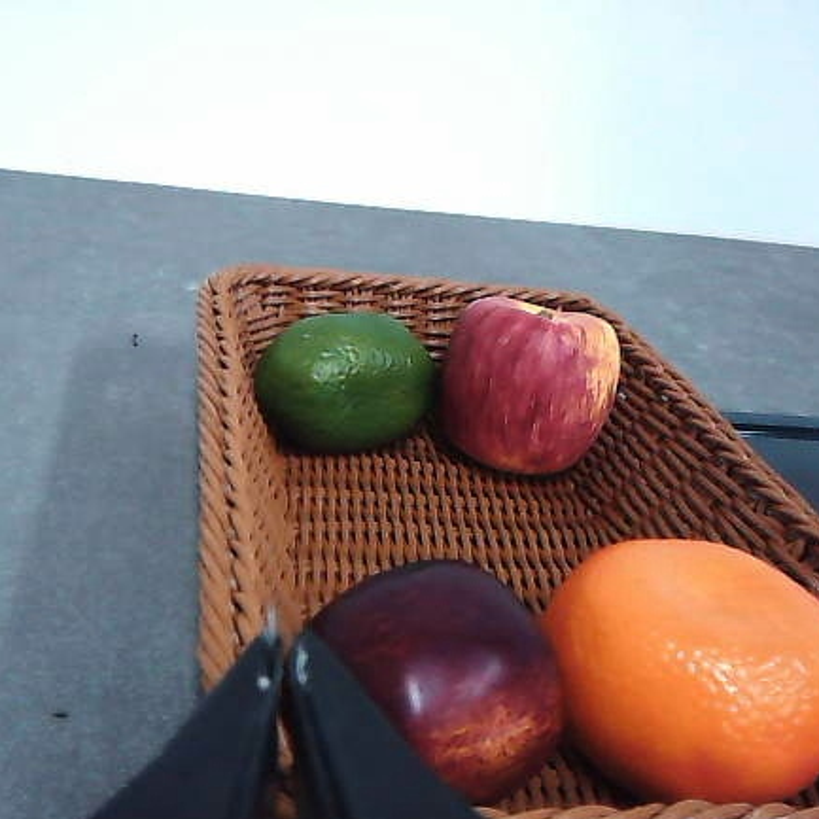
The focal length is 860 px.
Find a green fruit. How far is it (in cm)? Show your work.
Position in the image: (347, 379)
Opposite edges: (256, 382), (434, 382)
Size in pixels = 434 - 256 = 178 px
Physical size ≈ 7.5 cm
Distance from the camera = focal length · physical size / size in pixels = 860 · 7.5 / 178 = 36.2 cm
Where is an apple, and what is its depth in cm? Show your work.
Position in the image: (530, 369)
Opposite edges: (512, 472), (544, 306)
Size in pixels = √((544 - 512)² + (472 - 306)²) = 169 px
Physical size ≈ 6.8 cm
Distance from the camera = focal length · physical size / size in pixels = 860 · 6.8 / 169 = 34.6 cm
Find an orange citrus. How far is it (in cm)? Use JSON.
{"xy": [704, 666], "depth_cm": 20.9}
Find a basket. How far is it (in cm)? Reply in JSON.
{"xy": [299, 524], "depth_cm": 32.6}
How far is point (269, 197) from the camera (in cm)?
71.9
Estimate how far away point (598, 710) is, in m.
0.219
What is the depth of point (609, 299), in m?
0.611
